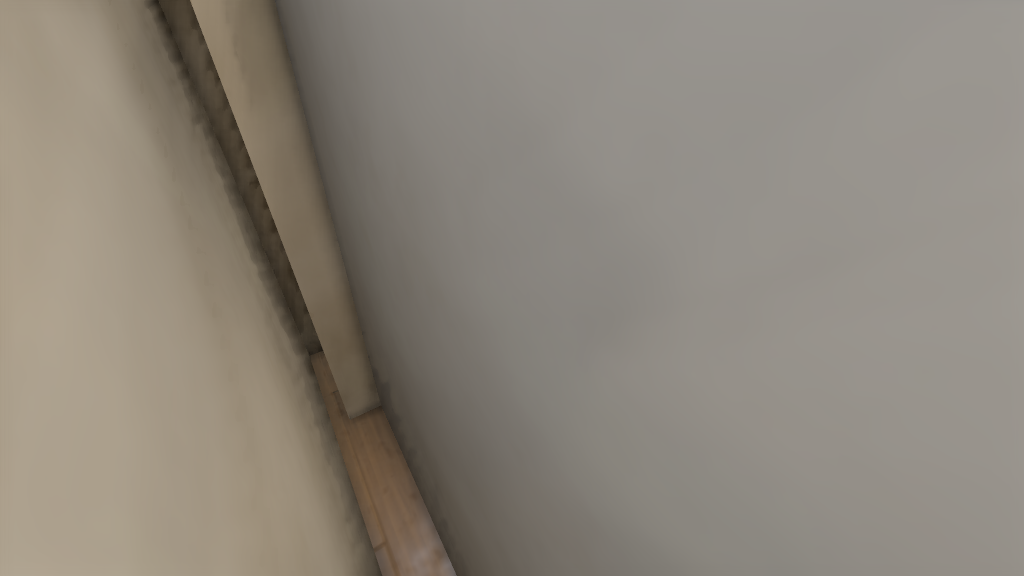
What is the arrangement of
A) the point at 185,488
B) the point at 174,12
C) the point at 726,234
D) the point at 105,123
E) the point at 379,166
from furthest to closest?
the point at 174,12 > the point at 379,166 > the point at 105,123 > the point at 185,488 > the point at 726,234

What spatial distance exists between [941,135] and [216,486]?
240mm

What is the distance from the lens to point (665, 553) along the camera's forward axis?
0.16 m

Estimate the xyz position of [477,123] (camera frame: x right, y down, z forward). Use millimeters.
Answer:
(-17, -79, 183)

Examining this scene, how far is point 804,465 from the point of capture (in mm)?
99

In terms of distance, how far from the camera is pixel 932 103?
0.06 meters

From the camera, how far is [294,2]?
0.44 meters

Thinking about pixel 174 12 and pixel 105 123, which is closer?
pixel 105 123

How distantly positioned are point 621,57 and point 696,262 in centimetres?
6.1

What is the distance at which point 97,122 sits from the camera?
0.18 m

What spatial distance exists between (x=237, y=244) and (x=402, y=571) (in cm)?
85.7

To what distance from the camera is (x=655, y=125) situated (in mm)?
105

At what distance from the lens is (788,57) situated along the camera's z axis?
7.6 centimetres

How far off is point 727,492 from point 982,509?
0.06 metres

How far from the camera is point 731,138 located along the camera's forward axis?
8.9 cm

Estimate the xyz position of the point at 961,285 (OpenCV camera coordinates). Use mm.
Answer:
(78, 0, 66)

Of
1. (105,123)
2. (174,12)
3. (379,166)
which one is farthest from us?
(174,12)

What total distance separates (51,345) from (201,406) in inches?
3.74

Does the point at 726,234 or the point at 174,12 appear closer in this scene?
the point at 726,234

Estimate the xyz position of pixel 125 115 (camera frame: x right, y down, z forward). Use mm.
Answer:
(-228, -102, 224)

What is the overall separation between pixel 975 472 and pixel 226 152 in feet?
3.79

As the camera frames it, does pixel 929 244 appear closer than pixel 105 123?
Yes

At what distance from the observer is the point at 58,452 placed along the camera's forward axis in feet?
0.27
